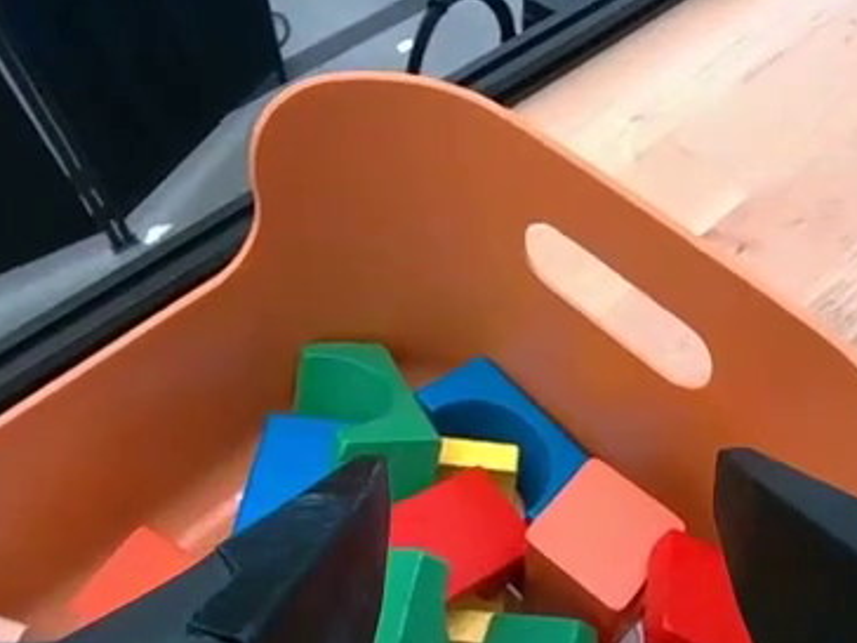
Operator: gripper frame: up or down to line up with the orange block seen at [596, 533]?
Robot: Move the gripper down.
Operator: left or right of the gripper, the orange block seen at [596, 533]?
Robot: I'm going with right.
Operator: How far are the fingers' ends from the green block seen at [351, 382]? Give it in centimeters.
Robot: Around 13.8 cm, I'd say.
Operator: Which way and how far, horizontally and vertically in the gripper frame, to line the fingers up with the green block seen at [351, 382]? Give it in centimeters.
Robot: Move the gripper 4.9 cm to the left and 3.1 cm down.
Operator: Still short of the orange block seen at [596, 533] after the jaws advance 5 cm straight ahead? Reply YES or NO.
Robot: YES
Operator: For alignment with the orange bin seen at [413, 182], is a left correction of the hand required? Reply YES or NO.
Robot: YES
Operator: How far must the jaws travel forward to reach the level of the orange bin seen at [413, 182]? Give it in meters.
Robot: About 0.119 m.
